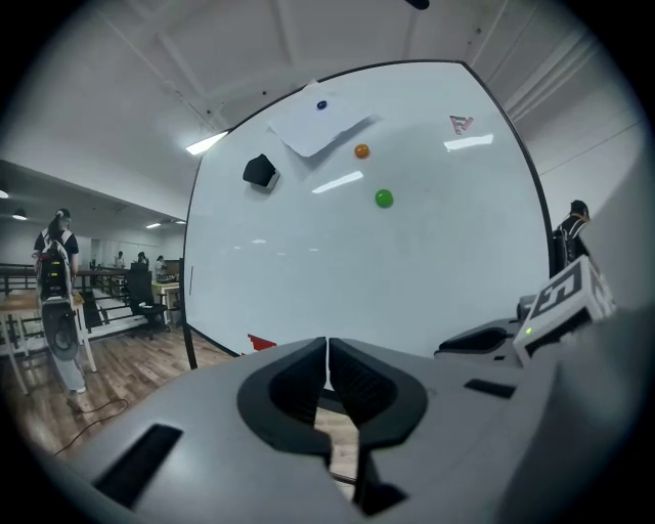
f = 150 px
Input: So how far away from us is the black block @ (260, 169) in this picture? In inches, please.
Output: ~13.7 in
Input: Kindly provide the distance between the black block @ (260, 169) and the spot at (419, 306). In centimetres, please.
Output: ~46.9 cm
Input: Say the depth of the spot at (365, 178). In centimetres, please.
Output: ~28.1 cm
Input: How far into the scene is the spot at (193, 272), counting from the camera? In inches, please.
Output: ~21.4 in
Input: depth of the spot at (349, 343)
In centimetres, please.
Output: ~9.6 cm
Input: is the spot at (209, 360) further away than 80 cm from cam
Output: yes
